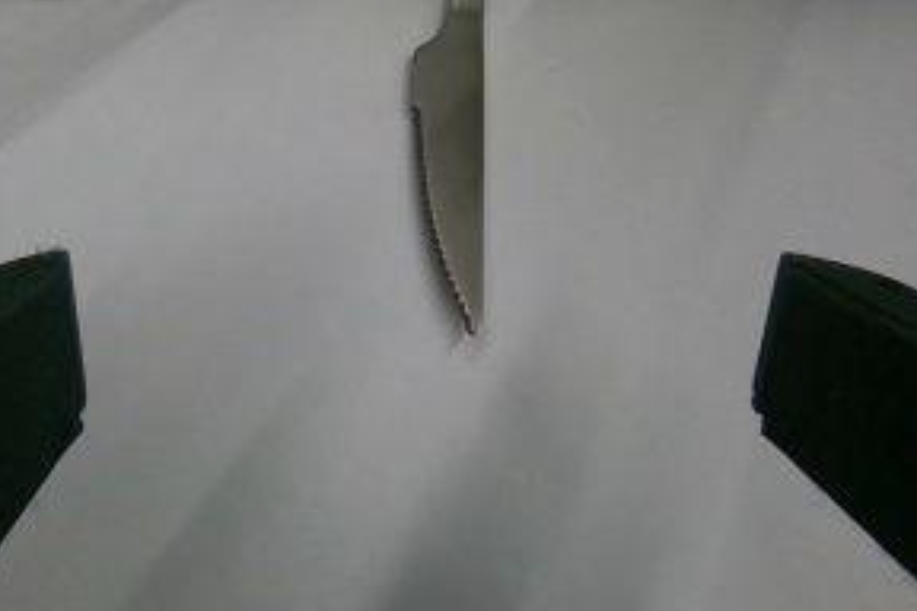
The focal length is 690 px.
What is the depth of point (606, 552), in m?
0.133
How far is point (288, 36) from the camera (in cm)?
21.2
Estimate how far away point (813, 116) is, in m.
0.222
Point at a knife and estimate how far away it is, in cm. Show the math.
Position in the image: (453, 116)
Endpoints: (408, 90), (482, 90)
Size in the image = 482 − 408 = 74 px
Real size ≈ 2.1 cm
Distance = focal length × real size ÷ size in the image = 690 × 2.1 ÷ 74 = 19.6 cm
